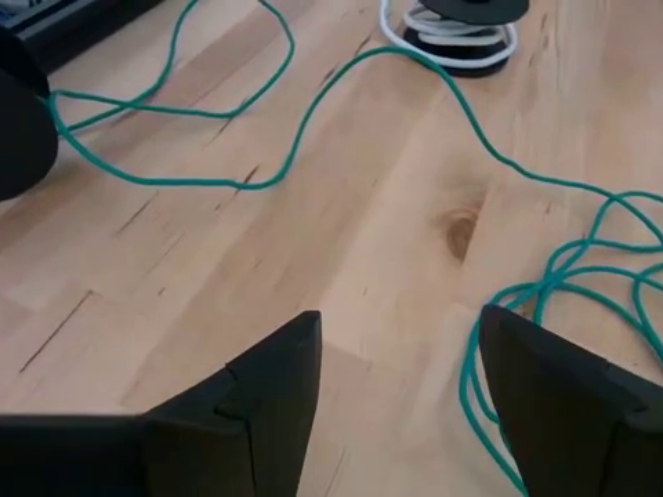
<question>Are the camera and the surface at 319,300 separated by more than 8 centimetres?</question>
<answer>yes</answer>
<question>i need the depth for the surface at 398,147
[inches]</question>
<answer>8.6 inches</answer>
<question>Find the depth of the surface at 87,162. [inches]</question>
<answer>7.9 inches</answer>
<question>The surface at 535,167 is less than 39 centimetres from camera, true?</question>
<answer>yes</answer>
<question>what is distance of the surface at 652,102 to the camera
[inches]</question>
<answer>10.2 inches</answer>
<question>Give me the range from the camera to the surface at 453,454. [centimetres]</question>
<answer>13.8 centimetres</answer>
